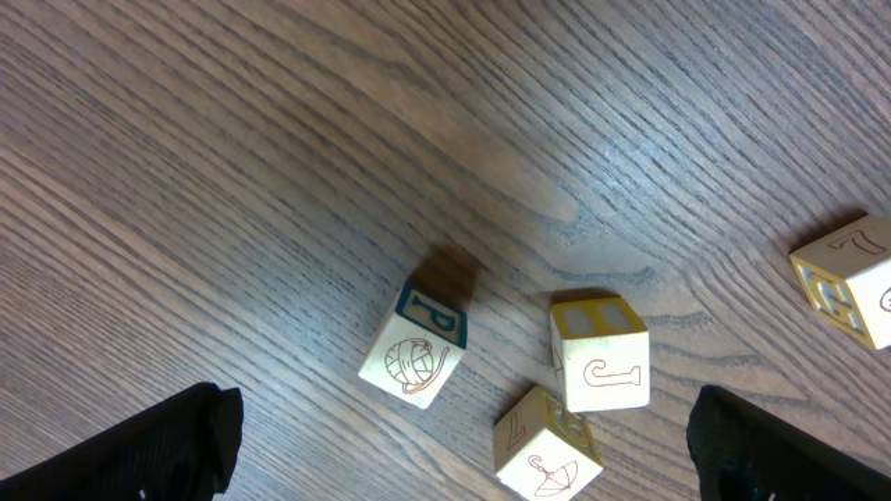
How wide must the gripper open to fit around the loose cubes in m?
roughly 0.029 m

